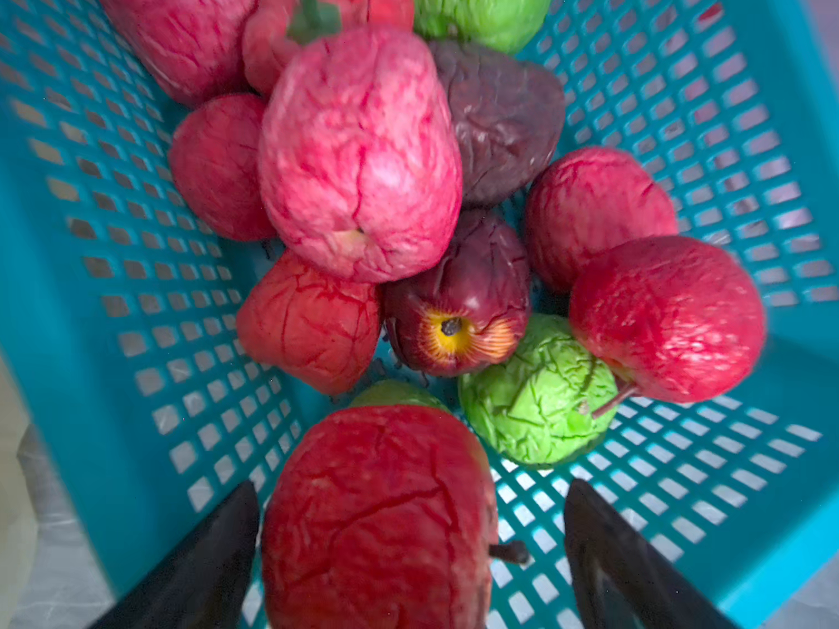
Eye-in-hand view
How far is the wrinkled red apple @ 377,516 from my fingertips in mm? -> 14mm
